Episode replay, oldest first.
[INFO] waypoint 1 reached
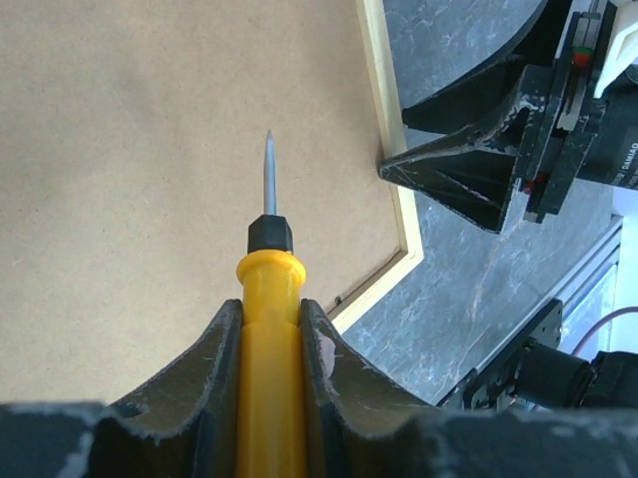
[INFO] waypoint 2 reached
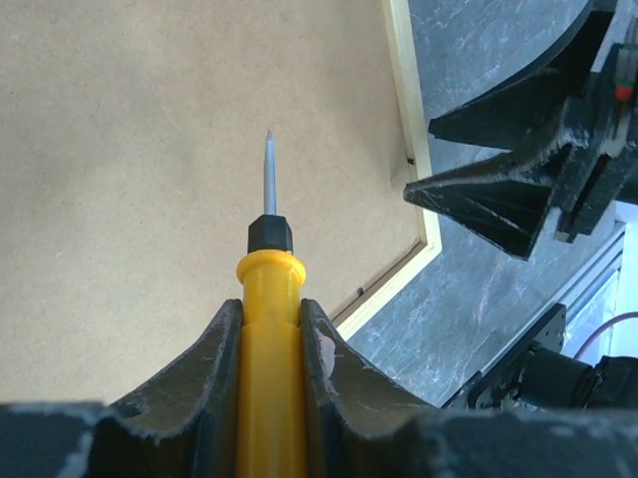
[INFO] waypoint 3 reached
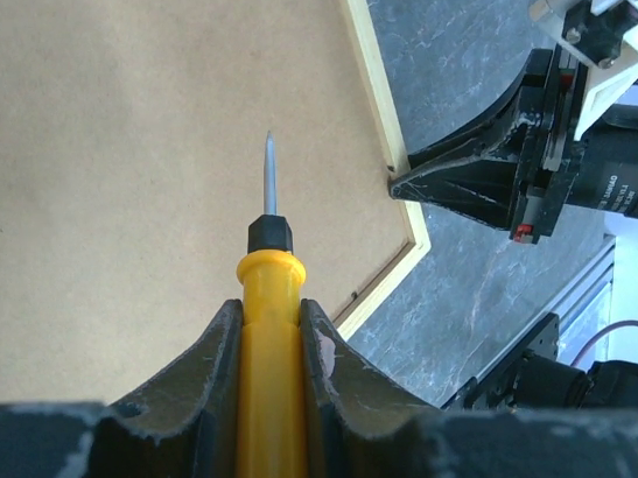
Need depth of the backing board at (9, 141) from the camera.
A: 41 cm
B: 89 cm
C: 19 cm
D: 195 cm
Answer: C
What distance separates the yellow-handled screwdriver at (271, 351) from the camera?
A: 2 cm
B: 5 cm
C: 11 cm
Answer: C
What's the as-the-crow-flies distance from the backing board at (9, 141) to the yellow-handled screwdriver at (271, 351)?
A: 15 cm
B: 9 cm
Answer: A
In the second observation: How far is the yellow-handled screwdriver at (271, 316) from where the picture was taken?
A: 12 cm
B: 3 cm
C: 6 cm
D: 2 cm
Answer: A
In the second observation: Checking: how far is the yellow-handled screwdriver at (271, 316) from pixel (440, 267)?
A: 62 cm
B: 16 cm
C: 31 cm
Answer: C
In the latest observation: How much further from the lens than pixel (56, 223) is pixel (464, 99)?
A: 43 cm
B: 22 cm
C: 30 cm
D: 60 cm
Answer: B
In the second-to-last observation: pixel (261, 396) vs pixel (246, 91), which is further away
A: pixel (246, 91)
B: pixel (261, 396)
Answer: A
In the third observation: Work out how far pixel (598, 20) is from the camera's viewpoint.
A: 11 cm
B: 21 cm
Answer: B
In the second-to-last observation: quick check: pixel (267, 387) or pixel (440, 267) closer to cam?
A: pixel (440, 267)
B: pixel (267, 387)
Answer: B
